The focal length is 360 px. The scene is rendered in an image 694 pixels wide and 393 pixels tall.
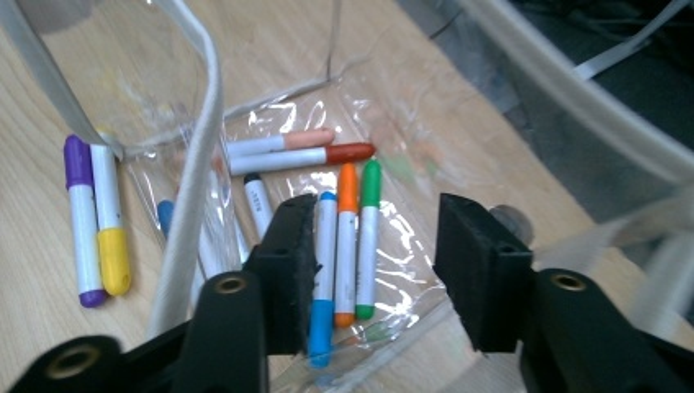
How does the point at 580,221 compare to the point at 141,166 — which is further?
the point at 580,221

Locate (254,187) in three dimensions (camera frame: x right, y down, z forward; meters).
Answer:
(-0.073, -0.008, 0.284)

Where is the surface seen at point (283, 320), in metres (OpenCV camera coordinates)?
(-0.013, 0.026, 0.075)

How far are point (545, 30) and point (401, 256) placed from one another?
5.363 ft

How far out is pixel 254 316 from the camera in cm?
6.0

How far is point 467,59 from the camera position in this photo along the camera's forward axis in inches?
16.02

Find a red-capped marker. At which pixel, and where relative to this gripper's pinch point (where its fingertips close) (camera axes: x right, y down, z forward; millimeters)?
[301, 159], offset (-46, -41, 191)

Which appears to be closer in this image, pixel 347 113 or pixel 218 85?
pixel 218 85

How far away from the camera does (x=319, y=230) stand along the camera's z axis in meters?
0.284

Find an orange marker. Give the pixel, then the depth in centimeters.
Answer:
(349, 238), 28.2 centimeters

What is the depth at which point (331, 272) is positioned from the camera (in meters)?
0.271

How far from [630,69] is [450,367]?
1.806m

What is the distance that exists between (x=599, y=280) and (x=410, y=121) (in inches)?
9.11

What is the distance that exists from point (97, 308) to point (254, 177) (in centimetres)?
14.3

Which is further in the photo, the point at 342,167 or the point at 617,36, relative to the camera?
the point at 617,36

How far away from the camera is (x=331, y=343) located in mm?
264

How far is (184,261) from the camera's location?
0.068 m

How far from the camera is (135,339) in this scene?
24.1 cm

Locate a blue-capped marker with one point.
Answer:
[324, 271]

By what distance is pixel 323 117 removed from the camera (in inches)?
13.36
